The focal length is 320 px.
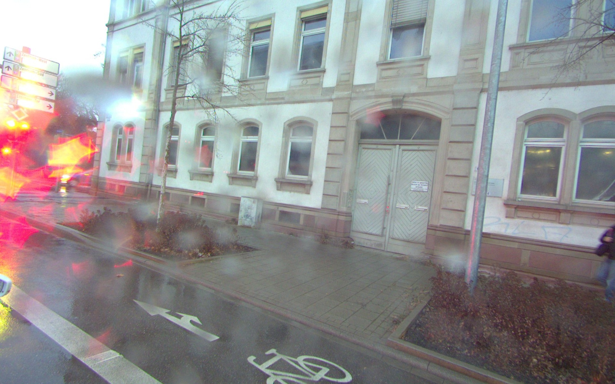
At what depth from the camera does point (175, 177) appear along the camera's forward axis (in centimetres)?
1438

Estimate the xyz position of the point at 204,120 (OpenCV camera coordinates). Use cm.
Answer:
(-448, -330, 1352)

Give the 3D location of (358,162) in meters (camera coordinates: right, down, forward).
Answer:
(1.60, -1.19, 10.17)

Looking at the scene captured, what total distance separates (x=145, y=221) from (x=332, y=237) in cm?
529

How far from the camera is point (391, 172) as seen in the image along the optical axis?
9.63 m

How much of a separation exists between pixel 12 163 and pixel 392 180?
43997 millimetres

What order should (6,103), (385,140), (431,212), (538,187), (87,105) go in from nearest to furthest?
(538,187) < (431,212) < (385,140) < (6,103) < (87,105)

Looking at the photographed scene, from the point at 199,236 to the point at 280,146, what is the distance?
513 centimetres

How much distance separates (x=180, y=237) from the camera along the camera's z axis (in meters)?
7.22

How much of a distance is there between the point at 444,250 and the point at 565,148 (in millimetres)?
3513

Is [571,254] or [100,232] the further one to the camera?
[100,232]

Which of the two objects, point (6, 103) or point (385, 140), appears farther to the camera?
point (6, 103)

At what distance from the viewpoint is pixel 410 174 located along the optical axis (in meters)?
9.31

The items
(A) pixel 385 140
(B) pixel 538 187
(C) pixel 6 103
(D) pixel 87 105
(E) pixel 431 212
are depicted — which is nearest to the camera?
(B) pixel 538 187

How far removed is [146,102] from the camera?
15.5 metres

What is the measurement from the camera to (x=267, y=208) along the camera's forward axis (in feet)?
37.6

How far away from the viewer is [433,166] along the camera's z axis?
8978 millimetres

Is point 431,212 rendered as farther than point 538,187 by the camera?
Yes

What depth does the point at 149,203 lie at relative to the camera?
15.1 meters

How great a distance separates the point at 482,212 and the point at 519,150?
163 cm

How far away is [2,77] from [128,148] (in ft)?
17.5

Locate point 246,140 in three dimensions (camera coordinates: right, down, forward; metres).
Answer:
(-2.46, -2.26, 12.44)

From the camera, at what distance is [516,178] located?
7.57 metres
